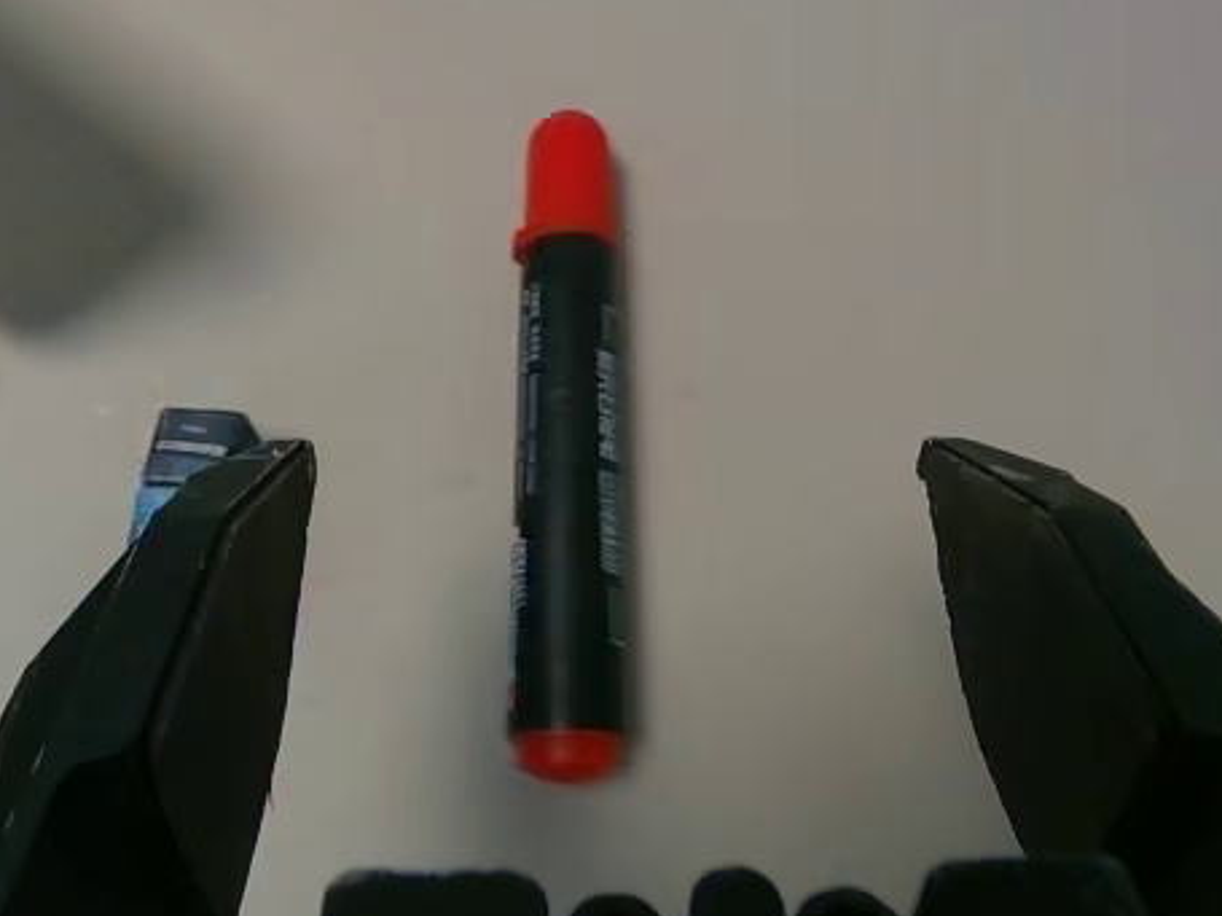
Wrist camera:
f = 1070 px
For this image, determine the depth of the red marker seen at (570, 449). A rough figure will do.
Looks like 18 cm.
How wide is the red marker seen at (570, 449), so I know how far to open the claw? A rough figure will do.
Something like 2 cm.
